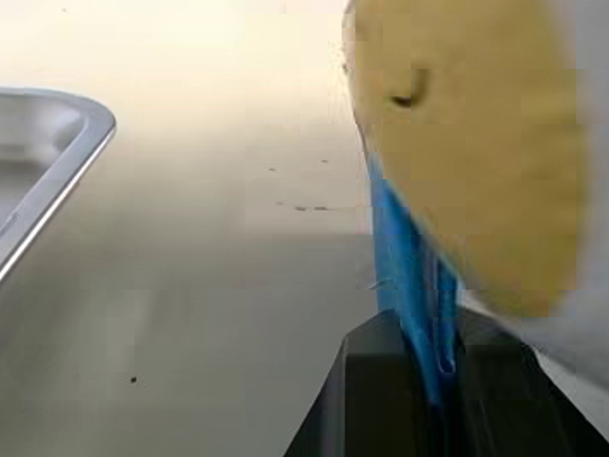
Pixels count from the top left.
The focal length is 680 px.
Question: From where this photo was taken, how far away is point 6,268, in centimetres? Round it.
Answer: 20

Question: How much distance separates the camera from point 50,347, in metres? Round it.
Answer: 0.20

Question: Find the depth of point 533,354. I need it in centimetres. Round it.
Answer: 7

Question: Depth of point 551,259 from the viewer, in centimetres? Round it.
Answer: 6

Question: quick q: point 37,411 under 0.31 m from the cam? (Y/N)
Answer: Y

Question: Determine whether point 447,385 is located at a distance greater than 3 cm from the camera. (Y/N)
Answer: Y

